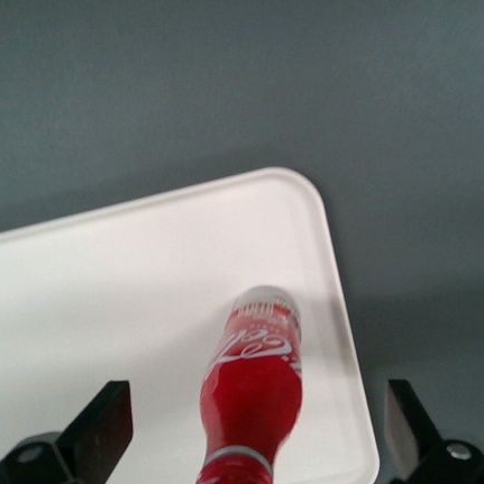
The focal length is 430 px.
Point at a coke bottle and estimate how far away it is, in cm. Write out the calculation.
Location: (252, 382)
Endpoints: (202, 394), (300, 403)
Apparent size = sqrt((300 - 202)^2 + (403 - 394)^2) = 98 px
Real size: about 4.2 cm
Distance from the camera = focal length * real size / apparent size = 430 * 4.2 / 98 = 18.4 cm
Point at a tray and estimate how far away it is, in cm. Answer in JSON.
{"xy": [40, 312], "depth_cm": 32.3}
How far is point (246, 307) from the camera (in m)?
0.282
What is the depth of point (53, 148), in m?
0.303
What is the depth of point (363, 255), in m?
0.316
